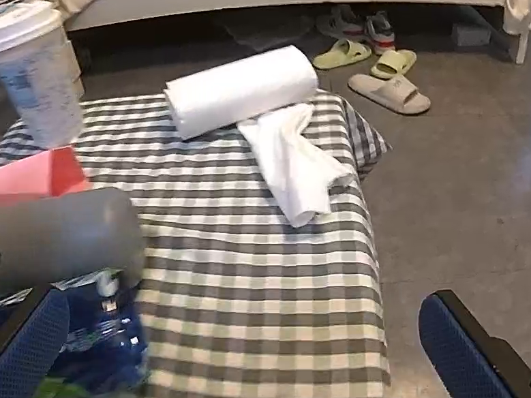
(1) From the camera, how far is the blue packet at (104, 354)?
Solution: About 18.3 cm.
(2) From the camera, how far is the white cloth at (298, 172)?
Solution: About 30.2 cm.
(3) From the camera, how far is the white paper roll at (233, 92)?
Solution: About 37.7 cm.
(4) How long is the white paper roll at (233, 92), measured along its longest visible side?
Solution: 13.8 cm end to end.
